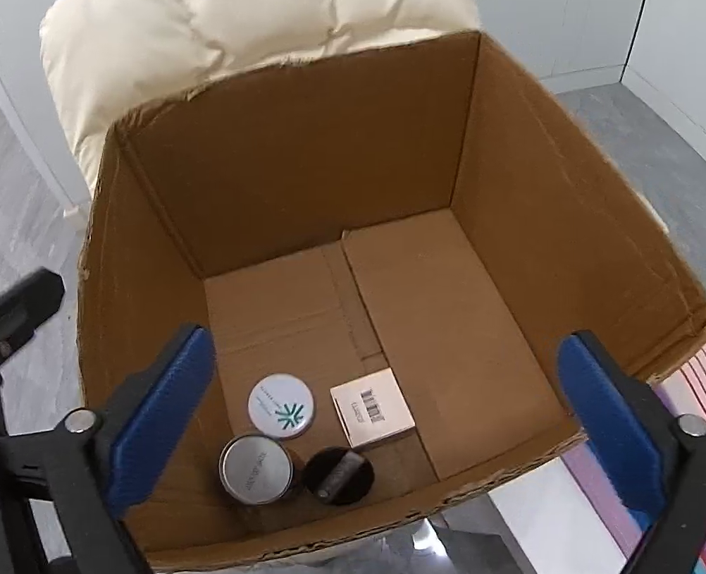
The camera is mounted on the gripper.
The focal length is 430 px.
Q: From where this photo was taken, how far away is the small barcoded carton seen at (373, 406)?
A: ~31.8 cm
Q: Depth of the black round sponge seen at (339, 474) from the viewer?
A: ~31.4 cm
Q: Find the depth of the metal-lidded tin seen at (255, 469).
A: ~28.8 cm
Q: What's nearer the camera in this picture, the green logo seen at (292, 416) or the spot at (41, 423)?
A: the green logo seen at (292, 416)
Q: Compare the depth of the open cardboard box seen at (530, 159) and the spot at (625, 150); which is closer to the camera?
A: the open cardboard box seen at (530, 159)
